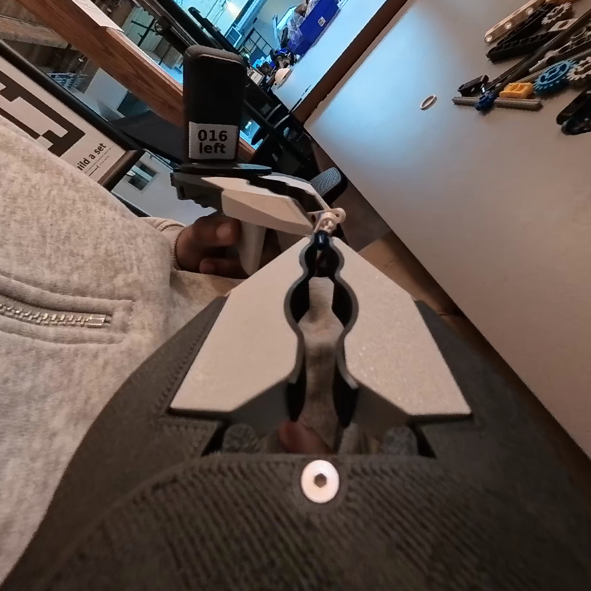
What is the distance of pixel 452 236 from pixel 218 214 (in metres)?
0.155

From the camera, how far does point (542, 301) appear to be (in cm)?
12.0

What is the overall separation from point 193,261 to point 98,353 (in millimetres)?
133

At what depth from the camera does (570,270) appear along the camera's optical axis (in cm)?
11.7

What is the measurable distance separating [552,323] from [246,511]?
4.92 inches

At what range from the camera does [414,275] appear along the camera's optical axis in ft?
0.728

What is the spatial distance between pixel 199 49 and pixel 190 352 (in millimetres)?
236

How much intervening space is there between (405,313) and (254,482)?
0.056 meters

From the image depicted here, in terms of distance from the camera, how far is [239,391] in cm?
7.1

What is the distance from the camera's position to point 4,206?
0.500 ft

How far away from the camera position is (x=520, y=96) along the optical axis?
0.581 feet

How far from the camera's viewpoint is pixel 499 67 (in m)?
0.220

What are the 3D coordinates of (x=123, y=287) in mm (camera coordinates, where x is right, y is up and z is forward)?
(-83, 5, 161)

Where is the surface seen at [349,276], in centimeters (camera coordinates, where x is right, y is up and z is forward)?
(1.8, 0.7, 10.3)

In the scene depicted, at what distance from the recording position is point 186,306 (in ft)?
0.666

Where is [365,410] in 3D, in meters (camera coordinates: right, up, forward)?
(0.016, -0.026, 0.073)

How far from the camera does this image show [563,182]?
135 millimetres

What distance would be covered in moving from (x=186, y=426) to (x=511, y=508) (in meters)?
0.057
